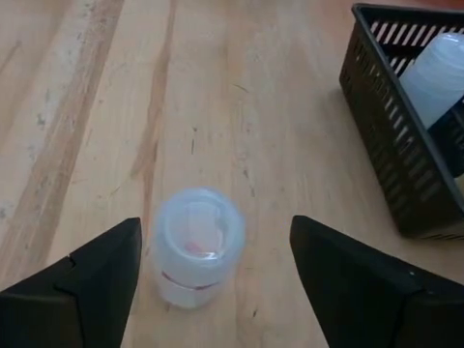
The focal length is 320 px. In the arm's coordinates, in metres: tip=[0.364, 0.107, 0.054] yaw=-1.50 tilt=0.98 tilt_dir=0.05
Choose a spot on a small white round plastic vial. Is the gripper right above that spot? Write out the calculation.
Small white round plastic vial: pixel (199, 237)
Going straight down, the gripper lands at: (215, 231)
Error right in the picture: about -0.006 m
Error up in the picture: about -0.003 m
Picture right, in the arm's axes = (cos(yaw), sin(yaw)) = (cos(-1.50), sin(-1.50)) = (0.071, -0.997)
Picture up, in the arm's axes = (-sin(yaw), cos(yaw)) = (0.997, 0.071)
Move = error right * picture right + error up * picture up = -0.006 * (0.071, -0.997) + (-0.003) * (0.997, 0.071) = (-0.003, 0.006) m
Target = tip + move = (0.364, 0.107) + (-0.003, 0.006) = (0.361, 0.113) m
Length of the move = sqrt((-0.003)^2 + 0.006^2) = 0.007 m
Lined up (within 0.02 m)? 0.007 < 0.02, so yes
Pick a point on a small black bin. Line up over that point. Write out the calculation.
Small black bin: pixel (419, 158)
Going straight down, the gripper lands at: (215, 231)
Error right in the picture: about 0.103 m
Error up in the picture: about 0.047 m
Picture right, in the arm's axes = (cos(yaw), sin(yaw)) = (cos(-1.50), sin(-1.50)) = (0.071, -0.997)
Picture up, in the arm's axes = (-sin(yaw), cos(yaw)) = (0.997, 0.071)
Move = error right * picture right + error up * picture up = 0.103 * (0.071, -0.997) + 0.047 * (0.997, 0.071) = (0.054, -0.099) m
Target = tip + move = (0.364, 0.107) + (0.054, -0.099) = (0.418, 0.008) m
Length of the move = sqrt(0.054^2 + (-0.099)^2) = 0.113 m
Lined up already (within 0.02 m)? 0.113 >= 0.02, so no
